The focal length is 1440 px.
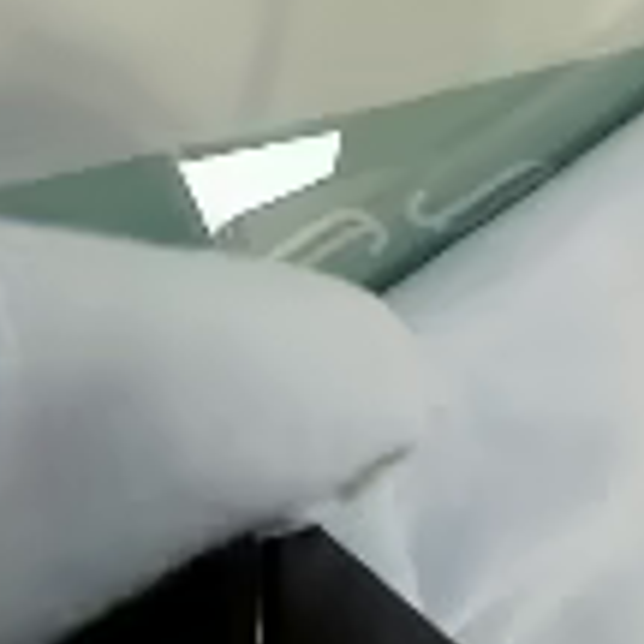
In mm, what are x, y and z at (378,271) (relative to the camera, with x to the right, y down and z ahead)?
(8, -7, 196)

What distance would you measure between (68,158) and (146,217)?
1.6 cm

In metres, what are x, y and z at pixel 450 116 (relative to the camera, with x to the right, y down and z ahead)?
(0.017, -0.027, 0.186)

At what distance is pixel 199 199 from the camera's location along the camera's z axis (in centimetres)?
16.3

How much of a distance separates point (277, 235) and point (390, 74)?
0.078ft

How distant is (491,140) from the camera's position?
0.640 feet

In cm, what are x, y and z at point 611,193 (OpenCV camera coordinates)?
(4.3, -1.9, 21.7)

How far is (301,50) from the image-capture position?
160 mm

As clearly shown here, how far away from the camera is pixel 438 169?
19.1cm

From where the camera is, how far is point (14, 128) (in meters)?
0.14

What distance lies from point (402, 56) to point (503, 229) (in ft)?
0.15

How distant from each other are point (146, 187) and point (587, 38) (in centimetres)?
7.2

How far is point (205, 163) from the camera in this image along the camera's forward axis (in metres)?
0.16

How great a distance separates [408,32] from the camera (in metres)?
0.17

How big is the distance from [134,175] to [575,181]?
8.5 centimetres

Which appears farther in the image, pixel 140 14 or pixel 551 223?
pixel 551 223

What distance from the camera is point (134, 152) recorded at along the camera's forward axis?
15.2cm

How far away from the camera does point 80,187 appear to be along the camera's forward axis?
15.0 centimetres

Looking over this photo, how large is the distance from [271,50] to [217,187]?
0.057ft
